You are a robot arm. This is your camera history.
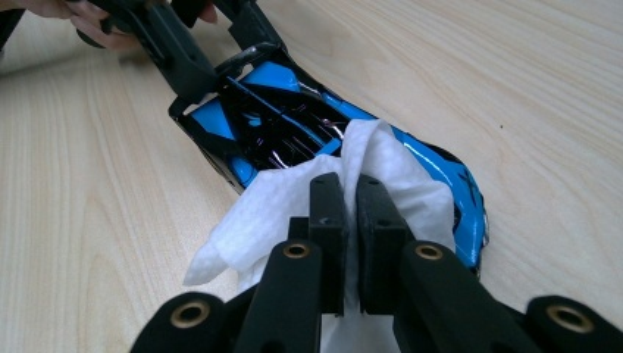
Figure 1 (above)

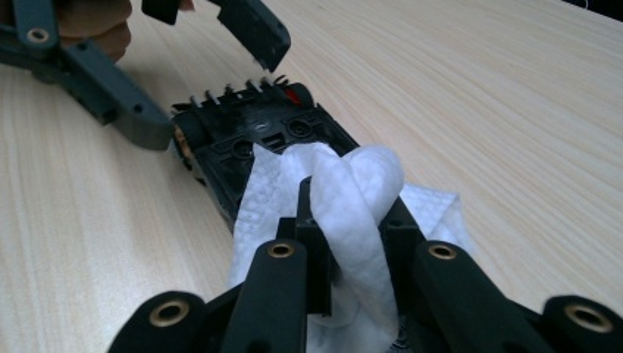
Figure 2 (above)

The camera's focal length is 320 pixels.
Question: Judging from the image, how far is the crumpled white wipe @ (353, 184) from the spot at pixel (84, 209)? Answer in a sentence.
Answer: A string stretched from the crumpled white wipe @ (353, 184) to the spot at pixel (84, 209) would measure 14.2 cm.

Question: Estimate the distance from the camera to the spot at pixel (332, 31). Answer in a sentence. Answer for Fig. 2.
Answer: The spot at pixel (332, 31) appears at a camera distance of 28.6 cm.

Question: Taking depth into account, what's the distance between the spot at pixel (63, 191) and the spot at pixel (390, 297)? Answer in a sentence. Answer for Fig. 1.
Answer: The straight-line distance between the spot at pixel (63, 191) and the spot at pixel (390, 297) is 19.1 cm.

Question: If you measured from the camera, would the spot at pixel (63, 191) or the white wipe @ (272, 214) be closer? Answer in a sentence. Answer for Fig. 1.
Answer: From the camera's viewpoint, the closer of the spot at pixel (63, 191) and the white wipe @ (272, 214) is the white wipe @ (272, 214).

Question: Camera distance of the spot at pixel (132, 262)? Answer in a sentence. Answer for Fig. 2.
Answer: The camera is separated from the spot at pixel (132, 262) by 13.6 cm.

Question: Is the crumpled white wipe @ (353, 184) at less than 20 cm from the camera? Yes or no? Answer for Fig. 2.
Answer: yes

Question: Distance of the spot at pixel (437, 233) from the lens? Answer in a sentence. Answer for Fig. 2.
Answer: Relative to the camera, the spot at pixel (437, 233) sits at a depth of 9.3 cm.

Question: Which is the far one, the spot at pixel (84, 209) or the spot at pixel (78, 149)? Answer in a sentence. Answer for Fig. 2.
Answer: Out of the spot at pixel (84, 209) and the spot at pixel (78, 149), the one further from the camera is the spot at pixel (78, 149).

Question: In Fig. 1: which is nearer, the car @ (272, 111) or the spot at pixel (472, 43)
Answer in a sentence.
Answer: Between the car @ (272, 111) and the spot at pixel (472, 43), the one more in the foreground is the car @ (272, 111).

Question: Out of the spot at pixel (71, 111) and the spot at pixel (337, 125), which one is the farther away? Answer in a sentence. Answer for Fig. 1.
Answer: Between the spot at pixel (71, 111) and the spot at pixel (337, 125), the greater distance from the camera belongs to the spot at pixel (71, 111).

